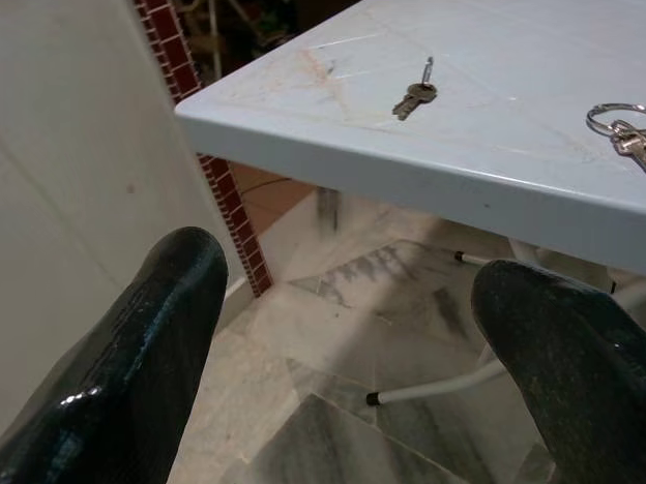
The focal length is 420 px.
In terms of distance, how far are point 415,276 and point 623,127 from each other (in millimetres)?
905

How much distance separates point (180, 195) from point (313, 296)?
1.456 ft

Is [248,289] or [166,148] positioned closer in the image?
[166,148]

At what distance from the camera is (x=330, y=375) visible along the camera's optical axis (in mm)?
972

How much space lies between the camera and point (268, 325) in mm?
1111

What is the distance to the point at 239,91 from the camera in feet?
1.382

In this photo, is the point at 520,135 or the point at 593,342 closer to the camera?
the point at 593,342

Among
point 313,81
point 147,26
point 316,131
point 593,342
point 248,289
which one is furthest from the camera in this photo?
point 248,289

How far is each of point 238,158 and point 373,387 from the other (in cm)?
70.7

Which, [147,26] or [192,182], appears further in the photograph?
[192,182]

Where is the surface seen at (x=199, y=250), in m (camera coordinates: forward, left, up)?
(0.091, 0.027, -0.002)

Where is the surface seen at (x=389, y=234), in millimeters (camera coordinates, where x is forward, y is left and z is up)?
(1302, -207, 22)

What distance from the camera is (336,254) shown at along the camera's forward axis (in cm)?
127.2

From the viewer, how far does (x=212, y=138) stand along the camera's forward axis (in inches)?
15.36

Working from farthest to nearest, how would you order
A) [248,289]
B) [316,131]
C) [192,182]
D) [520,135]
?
[248,289] → [192,182] → [316,131] → [520,135]

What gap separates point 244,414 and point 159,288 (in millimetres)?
961

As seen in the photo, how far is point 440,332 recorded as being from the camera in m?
1.000

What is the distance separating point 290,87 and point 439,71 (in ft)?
0.458

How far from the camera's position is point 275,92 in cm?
40.3

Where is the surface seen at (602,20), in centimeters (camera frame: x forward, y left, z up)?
(41.9, -28.2, 22.5)

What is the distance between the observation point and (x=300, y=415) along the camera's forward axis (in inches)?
36.23

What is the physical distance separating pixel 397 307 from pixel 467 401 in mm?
287

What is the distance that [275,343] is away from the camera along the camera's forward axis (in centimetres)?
106.4
